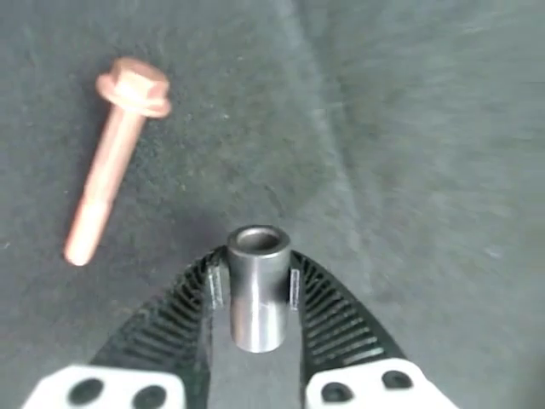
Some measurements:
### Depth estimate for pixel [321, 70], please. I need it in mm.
131 mm

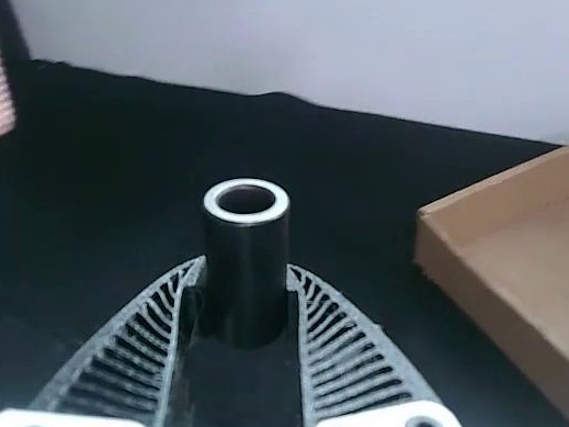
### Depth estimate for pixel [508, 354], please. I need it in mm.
276 mm

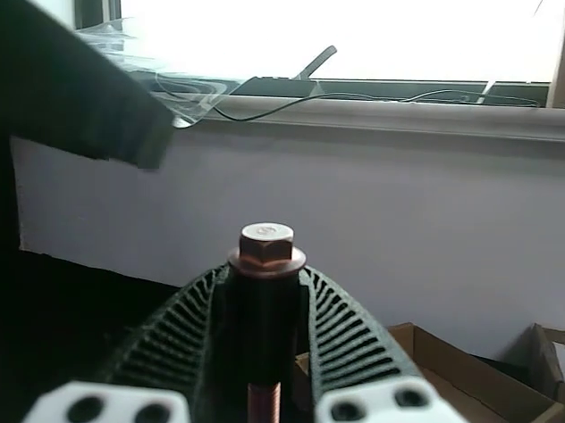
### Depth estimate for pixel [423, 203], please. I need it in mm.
458 mm

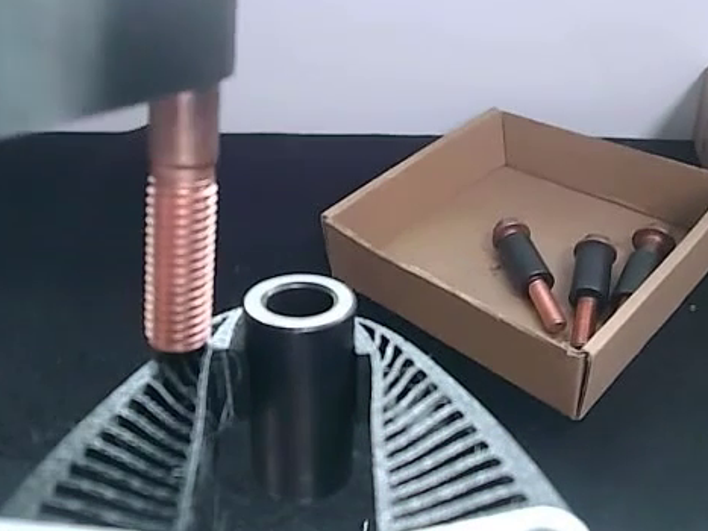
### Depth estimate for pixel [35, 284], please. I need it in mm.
433 mm

